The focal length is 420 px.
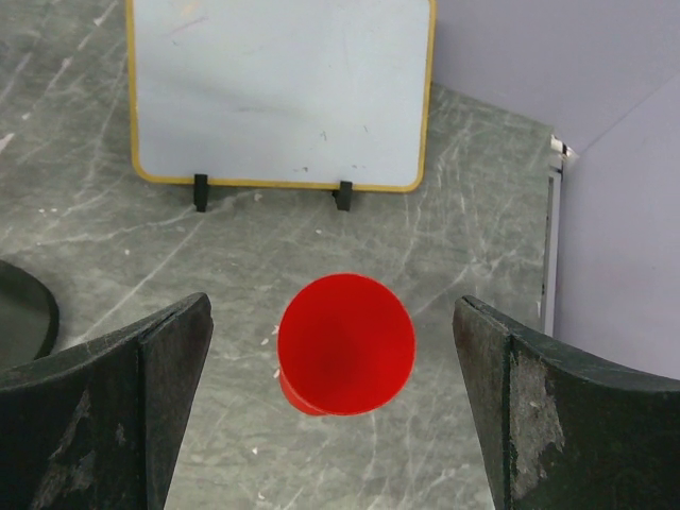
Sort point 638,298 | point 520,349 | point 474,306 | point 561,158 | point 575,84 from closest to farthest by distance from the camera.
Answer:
point 520,349 → point 474,306 → point 638,298 → point 575,84 → point 561,158

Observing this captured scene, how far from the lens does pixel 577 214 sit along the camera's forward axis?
21.16 inches

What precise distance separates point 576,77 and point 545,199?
149 mm

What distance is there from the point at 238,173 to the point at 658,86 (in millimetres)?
476

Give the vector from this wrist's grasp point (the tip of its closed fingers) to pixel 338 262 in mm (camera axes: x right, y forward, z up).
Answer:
(-7, 294, 5)

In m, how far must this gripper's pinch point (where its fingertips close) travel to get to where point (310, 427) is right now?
0.27

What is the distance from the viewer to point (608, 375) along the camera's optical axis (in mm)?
72

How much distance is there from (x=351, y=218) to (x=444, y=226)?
0.11m

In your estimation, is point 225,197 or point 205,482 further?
point 225,197

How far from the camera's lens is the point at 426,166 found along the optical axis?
0.52 metres

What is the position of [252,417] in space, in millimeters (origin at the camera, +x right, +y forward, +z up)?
(-85, 371, -147)

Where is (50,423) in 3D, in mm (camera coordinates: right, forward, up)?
(-50, 70, -29)

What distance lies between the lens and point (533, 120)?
0.58 m

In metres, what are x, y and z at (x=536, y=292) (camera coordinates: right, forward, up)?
(0.215, 0.476, -0.047)

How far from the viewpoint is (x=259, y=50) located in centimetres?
40.7

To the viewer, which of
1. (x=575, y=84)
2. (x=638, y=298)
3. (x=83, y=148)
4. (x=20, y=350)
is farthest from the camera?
(x=575, y=84)

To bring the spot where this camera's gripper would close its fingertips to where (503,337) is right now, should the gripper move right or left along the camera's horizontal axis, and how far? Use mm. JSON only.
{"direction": "right", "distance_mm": 41}

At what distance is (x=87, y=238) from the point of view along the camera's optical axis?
40.3 cm

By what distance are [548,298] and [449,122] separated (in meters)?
0.25

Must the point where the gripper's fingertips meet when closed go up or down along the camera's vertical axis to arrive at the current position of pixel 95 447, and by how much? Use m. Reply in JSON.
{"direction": "down", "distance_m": 0.022}

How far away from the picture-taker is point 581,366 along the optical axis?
8.0cm

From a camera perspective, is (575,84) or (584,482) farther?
(575,84)

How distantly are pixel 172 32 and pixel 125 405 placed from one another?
398 mm

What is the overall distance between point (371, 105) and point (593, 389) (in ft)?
1.37

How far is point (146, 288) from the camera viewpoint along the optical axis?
0.40 m

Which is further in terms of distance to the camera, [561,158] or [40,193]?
[561,158]

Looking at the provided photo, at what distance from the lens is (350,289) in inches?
10.46
